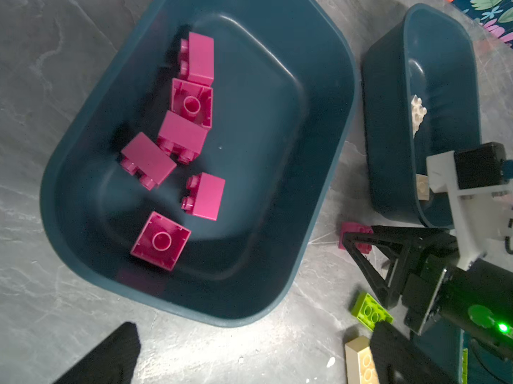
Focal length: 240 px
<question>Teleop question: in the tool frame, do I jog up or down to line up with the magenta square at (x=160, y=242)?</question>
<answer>down</answer>
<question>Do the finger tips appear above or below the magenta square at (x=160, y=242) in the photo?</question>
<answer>below</answer>
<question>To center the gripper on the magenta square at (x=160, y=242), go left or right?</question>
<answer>left</answer>
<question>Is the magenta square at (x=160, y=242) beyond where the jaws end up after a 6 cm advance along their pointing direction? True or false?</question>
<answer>true</answer>
